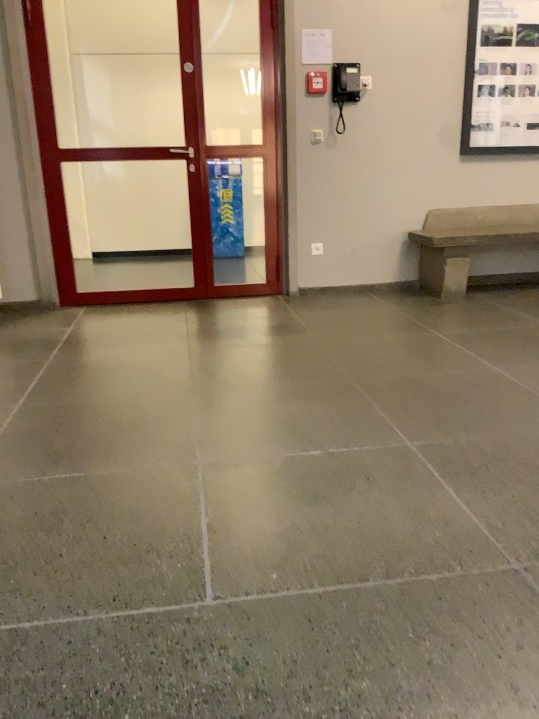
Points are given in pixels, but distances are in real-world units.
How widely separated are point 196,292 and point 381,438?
2.71 meters

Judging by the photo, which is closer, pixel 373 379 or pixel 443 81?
pixel 373 379

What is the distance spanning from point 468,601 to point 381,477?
1.87 ft

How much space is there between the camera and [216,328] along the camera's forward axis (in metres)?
3.71

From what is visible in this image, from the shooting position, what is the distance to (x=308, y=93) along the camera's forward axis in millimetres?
4211

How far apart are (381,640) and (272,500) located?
0.59 m

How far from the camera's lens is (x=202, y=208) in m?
4.41

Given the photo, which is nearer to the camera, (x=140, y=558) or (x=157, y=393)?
(x=140, y=558)

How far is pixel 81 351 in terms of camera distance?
3314 millimetres

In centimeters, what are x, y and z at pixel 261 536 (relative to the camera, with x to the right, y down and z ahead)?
(-2, 48, 156)

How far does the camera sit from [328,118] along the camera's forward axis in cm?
427

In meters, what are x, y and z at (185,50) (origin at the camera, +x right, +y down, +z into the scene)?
(-0.57, -2.05, 4.08)

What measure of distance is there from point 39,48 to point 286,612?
3.95m

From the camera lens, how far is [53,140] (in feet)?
13.3

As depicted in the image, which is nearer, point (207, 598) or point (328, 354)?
point (207, 598)

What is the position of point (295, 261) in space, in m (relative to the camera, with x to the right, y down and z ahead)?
(0.20, -0.69, 4.56)

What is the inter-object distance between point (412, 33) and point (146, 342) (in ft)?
9.47

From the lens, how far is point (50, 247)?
423cm

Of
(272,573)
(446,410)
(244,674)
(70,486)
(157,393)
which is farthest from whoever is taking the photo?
(157,393)

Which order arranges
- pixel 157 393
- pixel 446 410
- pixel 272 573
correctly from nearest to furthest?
1. pixel 272 573
2. pixel 446 410
3. pixel 157 393

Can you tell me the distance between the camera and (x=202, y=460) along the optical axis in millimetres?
1983

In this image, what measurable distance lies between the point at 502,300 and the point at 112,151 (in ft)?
9.66

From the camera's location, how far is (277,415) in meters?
2.34
